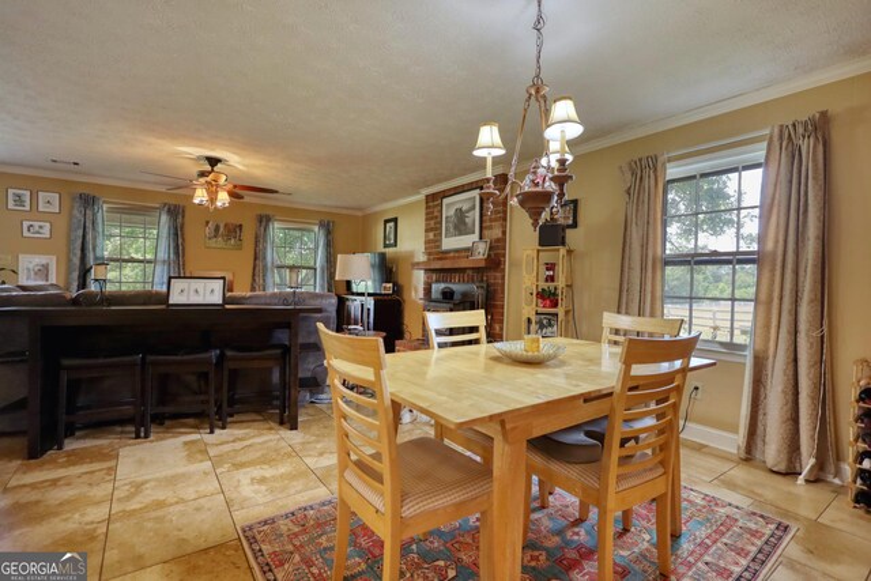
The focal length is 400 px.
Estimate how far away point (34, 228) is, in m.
4.812
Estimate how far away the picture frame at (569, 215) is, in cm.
360.2
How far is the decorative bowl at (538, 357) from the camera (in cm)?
175.9
